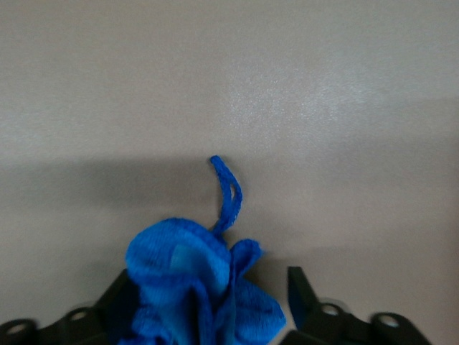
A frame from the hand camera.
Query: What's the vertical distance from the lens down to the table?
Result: 15.6 centimetres
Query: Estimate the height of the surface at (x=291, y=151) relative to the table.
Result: 0.0 centimetres
